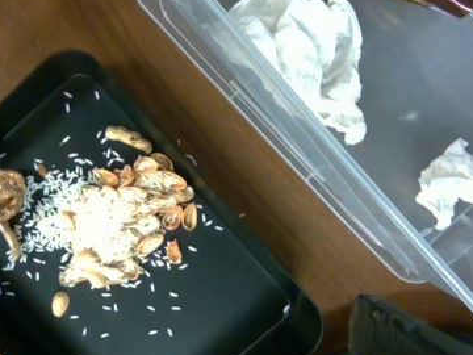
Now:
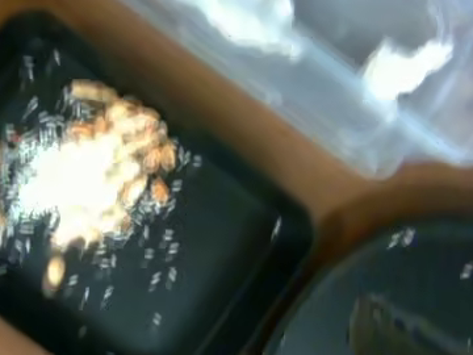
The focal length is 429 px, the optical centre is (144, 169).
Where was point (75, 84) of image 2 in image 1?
[110, 131]
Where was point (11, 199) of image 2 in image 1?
[29, 227]
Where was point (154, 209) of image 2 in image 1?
[166, 264]
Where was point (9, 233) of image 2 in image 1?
[23, 259]
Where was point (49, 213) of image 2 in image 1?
[62, 248]
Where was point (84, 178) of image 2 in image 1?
[102, 223]
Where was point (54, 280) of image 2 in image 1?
[57, 311]
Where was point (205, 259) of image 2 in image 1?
[206, 323]
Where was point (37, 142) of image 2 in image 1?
[63, 176]
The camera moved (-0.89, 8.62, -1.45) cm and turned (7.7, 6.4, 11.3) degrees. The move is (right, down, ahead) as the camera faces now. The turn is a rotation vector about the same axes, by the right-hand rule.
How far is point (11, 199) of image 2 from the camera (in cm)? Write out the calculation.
Same point in image 1: (29, 227)
Lens distortion: small
Without the rotation = (29, 227) rotated by (-7.7, -6.4, -11.3) degrees = (-8, 318)
Parallax in y = 318 - 199 = 119 px
Pixels from centre = 318 - 169 = 149 px
Depth = (focal length * move down - pixels from centre * move ahead) / parallax = (429 * 8.62 - 149 * (-1.45)) / 119 = (3697.98 - (-216.05)) / 119 = 3914.03 / 119 = 32.9 cm
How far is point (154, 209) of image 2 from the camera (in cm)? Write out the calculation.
Same point in image 1: (166, 264)
Lens distortion: small
Without the rotation = (166, 264) rotated by (-7.7, -6.4, -11.3) degrees = (143, 324)
Parallax in y = 324 - 209 = 115 px
Pixels from centre = 324 - 169 = 155 px
Depth = (focal length * move down - pixels from centre * move ahead) / parallax = (429 * 8.62 - 155 * (-1.45)) / 115 = (3697.98 - (-224.75)) / 115 = 3922.73 / 115 = 34.1 cm
